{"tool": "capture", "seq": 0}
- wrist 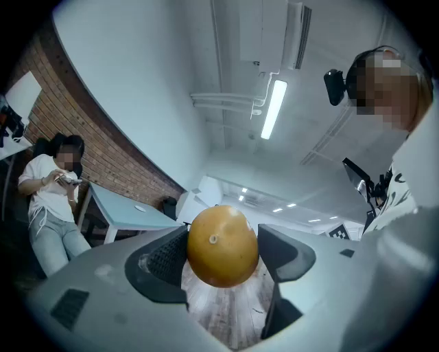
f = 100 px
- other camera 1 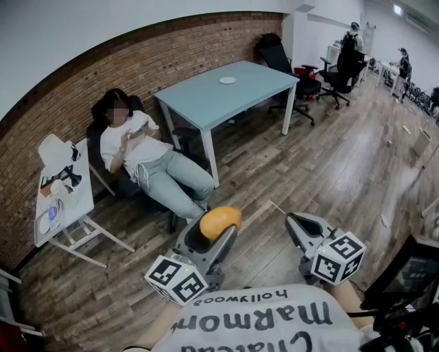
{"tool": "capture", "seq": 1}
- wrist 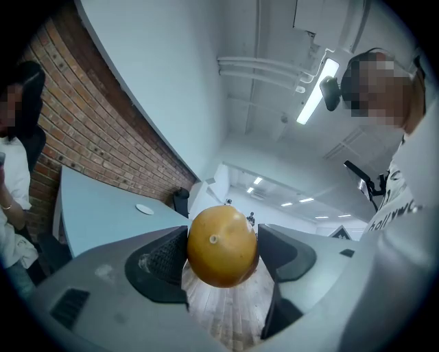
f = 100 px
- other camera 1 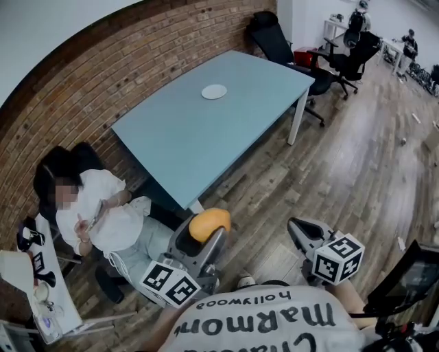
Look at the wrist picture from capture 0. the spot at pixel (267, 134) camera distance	1.9 m.
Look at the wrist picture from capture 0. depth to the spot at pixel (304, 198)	2.5 m.
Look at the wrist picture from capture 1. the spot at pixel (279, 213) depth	5.9 m.
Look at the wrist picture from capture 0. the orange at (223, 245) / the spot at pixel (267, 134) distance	2.2 m.
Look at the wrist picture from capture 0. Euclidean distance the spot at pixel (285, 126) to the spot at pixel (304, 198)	2.0 m.
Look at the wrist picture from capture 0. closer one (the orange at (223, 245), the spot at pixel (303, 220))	The orange at (223, 245).
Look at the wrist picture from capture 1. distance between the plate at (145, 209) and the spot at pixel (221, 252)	0.9 m.
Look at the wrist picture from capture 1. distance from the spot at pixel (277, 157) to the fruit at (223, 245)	2.8 m.
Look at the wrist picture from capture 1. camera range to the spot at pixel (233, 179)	6.1 m.
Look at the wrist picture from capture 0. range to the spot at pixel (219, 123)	2.4 m.
